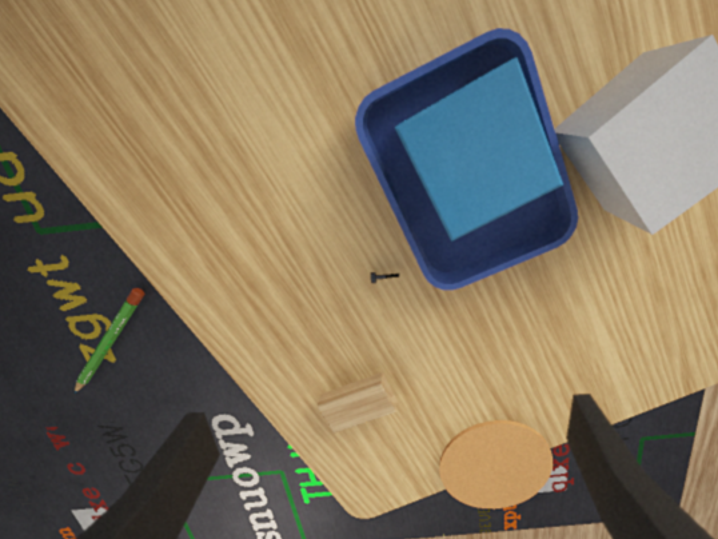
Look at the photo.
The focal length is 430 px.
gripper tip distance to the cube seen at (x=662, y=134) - 171 mm
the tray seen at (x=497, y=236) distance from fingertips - 174 mm
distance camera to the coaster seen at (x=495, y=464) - 335 mm
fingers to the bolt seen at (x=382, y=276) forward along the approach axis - 161 mm
